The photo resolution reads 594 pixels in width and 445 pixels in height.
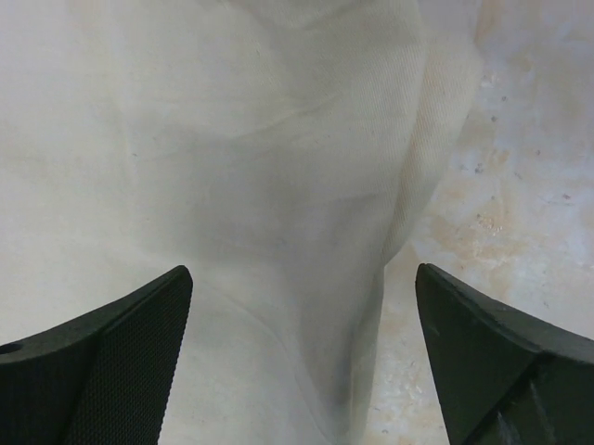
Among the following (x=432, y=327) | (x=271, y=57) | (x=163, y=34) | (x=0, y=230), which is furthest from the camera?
(x=0, y=230)

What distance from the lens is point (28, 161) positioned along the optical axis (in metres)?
0.27

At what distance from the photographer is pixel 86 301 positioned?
27.0 centimetres

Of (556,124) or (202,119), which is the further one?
(202,119)

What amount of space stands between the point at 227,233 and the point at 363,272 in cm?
7.9

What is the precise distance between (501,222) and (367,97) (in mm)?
90

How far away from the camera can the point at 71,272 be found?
0.885 ft

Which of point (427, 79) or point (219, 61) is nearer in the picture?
point (427, 79)

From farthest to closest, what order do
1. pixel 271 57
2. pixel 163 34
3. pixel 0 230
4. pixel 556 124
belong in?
pixel 0 230 > pixel 163 34 > pixel 271 57 > pixel 556 124

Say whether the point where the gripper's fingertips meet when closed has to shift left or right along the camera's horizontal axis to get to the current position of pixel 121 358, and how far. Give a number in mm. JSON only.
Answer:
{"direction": "left", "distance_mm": 43}

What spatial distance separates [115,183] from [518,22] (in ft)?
0.77

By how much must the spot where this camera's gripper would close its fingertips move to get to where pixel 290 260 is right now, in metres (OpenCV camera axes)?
(-0.006, 0.001, 0.072)

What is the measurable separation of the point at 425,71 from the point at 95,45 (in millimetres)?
193

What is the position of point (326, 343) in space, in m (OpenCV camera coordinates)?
(0.017, 0.068, 0.226)

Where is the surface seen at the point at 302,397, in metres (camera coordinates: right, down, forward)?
(0.003, 0.103, 0.235)

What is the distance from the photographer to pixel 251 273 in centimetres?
22.9

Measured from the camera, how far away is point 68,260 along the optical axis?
0.27 meters

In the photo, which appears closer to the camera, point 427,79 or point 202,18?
point 427,79

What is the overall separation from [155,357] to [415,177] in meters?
0.15

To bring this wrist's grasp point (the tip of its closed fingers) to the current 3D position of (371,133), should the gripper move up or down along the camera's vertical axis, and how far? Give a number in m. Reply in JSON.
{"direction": "up", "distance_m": 0.064}

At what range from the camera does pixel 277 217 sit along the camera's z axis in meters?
0.22

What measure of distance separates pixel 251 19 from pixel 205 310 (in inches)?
6.47

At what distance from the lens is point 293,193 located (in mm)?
213

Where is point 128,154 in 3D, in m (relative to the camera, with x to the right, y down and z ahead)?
(-0.102, -0.041, 0.243)

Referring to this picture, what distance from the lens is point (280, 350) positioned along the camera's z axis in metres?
0.23

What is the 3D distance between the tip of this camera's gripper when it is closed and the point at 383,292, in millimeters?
81

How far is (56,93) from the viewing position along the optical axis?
0.832 ft
